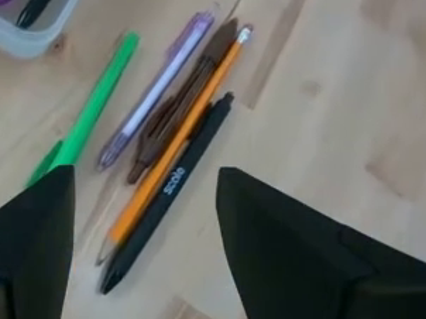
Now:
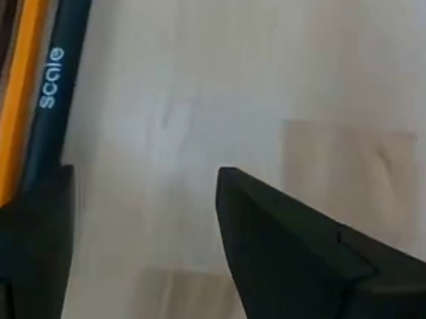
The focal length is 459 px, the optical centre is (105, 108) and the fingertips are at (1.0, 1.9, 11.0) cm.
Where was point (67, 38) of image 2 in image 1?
[186, 164]
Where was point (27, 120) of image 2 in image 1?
[153, 193]
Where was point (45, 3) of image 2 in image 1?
[182, 144]
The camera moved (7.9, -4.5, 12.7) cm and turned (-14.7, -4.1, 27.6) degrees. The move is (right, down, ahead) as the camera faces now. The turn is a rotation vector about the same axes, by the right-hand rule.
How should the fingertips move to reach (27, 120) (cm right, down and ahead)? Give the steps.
Match in image 1: (153, 193)
Lens distortion: small
Corrected for the turn = (153, 193) rotated by (14.7, 4.1, -27.6) degrees = (191, 39)
Shift in x = 191 - 27 = 164 px
Pixels from centre = 191 - 105 = 86 px
Depth = (focal length * move right - pixels from centre * move ahead) / shift = (459 * 7.9 - 86 * 12.7) / 164 = (3626.1 - 1092.2) / 164 = 2533.9 / 164 = 15.5 cm
Right of the camera = (x - centre x) * depth / focal length = (27 - 105) * 15.5 / 459 = -2.6 cm
Down from the camera = (y - centre y) * depth / focal length = (120 - 108) * 15.5 / 459 = 0.4 cm
From the fingertips = (right, down, depth) - fingertips = (-2.6, 0.4, 15.5) - (1.0, 1.9, 11.0) = (-3.6, -1.5, 4.5) cm
Would closing now pinch that exact spot? no
